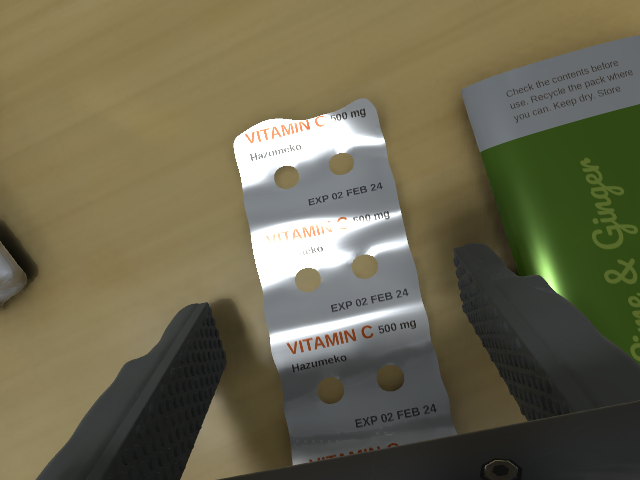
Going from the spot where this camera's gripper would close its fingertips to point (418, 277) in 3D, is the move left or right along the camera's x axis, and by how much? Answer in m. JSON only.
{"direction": "right", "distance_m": 0.031}

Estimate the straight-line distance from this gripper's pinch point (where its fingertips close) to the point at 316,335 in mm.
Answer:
19

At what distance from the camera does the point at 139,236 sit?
0.707 ft

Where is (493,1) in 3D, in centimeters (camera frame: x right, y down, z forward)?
(6.9, -9.4, 21.3)

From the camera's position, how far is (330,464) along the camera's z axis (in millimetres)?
72

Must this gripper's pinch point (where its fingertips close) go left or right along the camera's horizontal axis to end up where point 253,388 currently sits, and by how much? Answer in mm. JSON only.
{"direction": "left", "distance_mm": 30}

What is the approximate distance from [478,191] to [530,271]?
0.116 feet

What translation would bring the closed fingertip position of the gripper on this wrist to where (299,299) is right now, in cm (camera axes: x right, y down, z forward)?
(-1.3, -0.1, 1.8)

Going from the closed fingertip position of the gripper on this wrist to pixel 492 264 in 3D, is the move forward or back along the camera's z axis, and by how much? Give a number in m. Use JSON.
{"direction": "back", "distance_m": 0.030}

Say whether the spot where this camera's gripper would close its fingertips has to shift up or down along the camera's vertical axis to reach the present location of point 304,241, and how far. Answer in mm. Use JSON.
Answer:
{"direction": "up", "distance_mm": 22}

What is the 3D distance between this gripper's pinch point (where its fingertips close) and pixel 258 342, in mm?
37

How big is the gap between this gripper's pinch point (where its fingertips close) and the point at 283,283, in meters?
0.029

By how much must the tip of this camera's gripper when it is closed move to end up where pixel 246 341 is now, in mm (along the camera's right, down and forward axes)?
(-33, 15, 19)

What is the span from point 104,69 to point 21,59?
0.130ft

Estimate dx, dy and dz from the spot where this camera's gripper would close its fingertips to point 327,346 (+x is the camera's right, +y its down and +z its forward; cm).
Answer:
(-0.3, 1.6, 1.3)

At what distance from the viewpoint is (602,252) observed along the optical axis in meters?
0.182

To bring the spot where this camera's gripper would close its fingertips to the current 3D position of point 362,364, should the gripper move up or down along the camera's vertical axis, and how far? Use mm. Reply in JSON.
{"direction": "down", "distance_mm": 22}

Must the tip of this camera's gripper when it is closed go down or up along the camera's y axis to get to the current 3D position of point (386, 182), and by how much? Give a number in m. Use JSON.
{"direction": "up", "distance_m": 0.045}

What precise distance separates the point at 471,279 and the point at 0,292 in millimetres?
177

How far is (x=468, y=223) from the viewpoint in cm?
20.0
